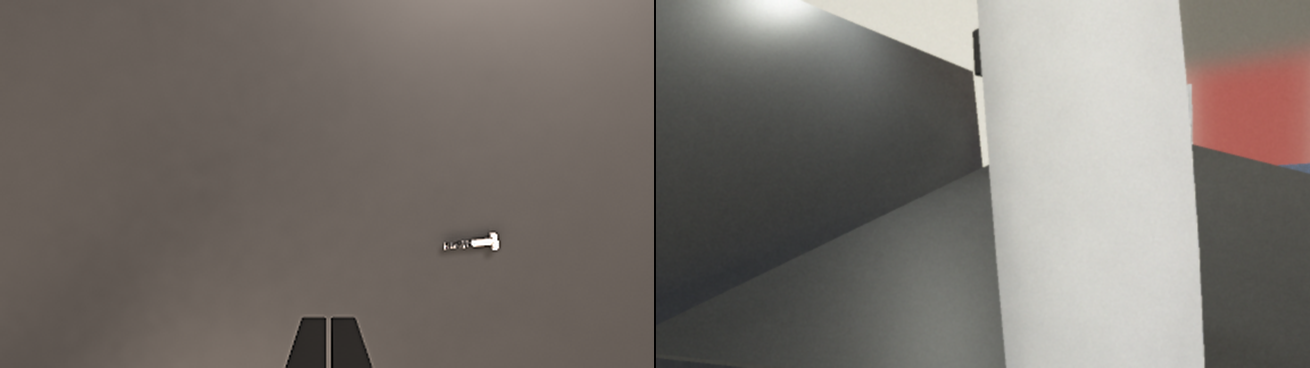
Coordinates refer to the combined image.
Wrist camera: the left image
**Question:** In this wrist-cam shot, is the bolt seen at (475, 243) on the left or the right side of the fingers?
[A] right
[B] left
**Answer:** [A]

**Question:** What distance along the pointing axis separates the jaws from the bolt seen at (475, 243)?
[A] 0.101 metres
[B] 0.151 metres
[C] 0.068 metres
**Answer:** [A]

